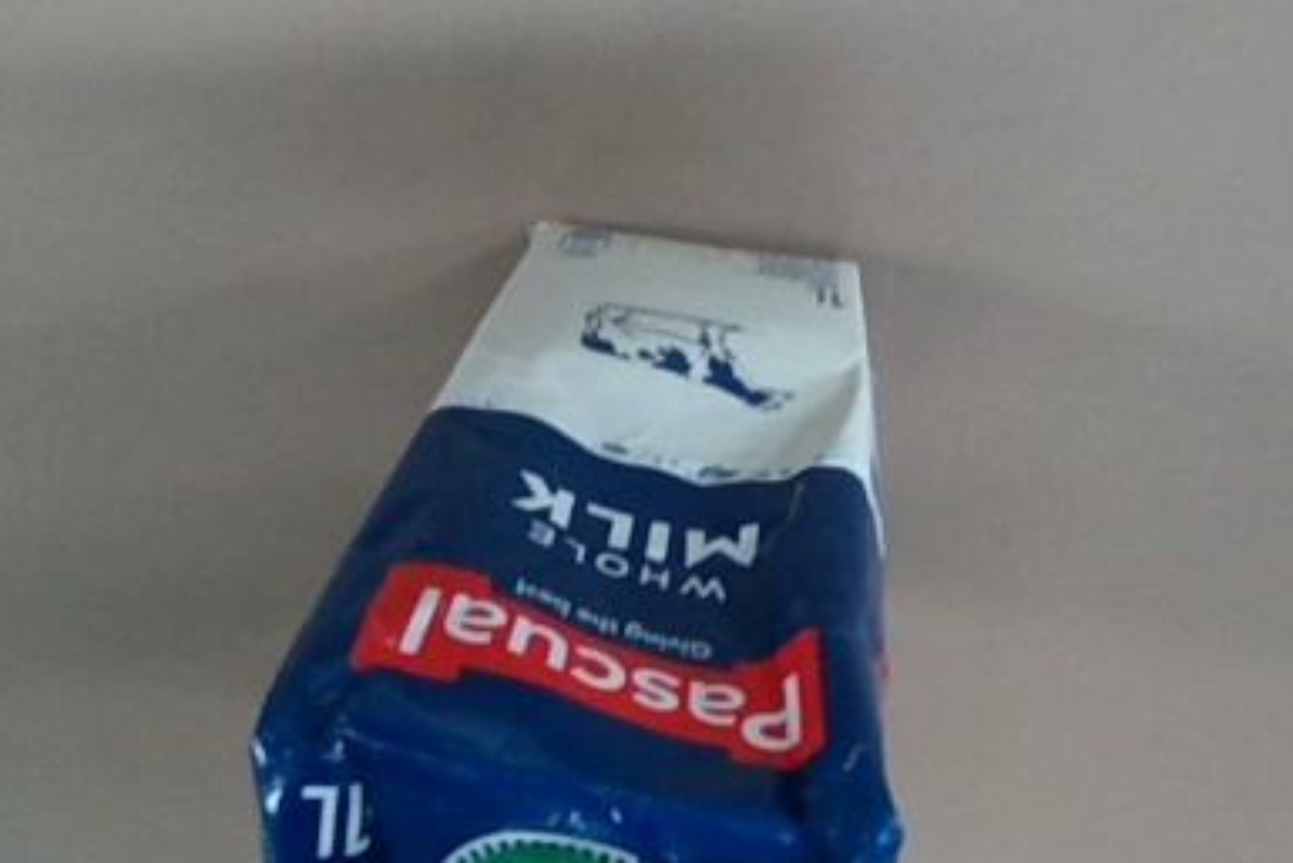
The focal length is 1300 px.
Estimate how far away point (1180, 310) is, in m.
0.302
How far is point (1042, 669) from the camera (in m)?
0.344
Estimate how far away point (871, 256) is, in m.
0.298
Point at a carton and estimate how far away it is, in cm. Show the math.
Location: (589, 824)
Edges: (256, 724), (895, 809)
Apparent span = sqrt((895 - 256)^2 + (809 - 724)^2) = 645 px
Physical span: about 6.8 cm
Depth = focal length * physical span / apparent span = 1300 * 6.8 / 645 = 13.7 cm
